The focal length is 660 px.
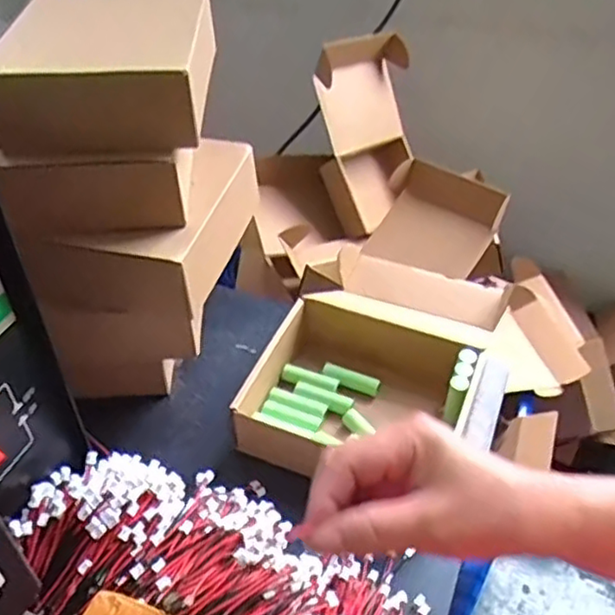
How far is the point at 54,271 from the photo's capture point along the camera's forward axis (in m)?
0.471

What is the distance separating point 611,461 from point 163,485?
3.896 feet

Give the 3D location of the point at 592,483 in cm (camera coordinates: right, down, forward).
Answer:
(14.1, 8.7, 32.6)

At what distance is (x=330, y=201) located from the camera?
1170 millimetres

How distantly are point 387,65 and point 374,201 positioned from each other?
0.974ft

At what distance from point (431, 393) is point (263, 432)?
0.539 feet

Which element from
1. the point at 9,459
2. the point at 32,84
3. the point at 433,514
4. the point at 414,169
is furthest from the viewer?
the point at 414,169

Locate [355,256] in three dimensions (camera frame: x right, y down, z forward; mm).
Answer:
(51, -55, 711)

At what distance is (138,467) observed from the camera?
43.0cm

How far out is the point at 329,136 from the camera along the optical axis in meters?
1.135

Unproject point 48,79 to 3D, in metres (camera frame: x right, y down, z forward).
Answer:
(-0.164, -0.144, 0.417)

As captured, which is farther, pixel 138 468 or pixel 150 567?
pixel 138 468

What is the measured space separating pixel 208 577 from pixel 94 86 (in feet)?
1.016

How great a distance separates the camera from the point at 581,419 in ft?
3.635

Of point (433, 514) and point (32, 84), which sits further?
point (32, 84)

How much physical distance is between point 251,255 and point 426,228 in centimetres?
41.8

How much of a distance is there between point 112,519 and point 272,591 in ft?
0.338

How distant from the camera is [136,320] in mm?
492

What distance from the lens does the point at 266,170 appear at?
1.171 metres

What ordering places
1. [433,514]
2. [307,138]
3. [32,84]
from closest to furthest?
1. [433,514]
2. [32,84]
3. [307,138]

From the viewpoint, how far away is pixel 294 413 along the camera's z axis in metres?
0.531

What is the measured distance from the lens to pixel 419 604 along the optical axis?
16.59 inches
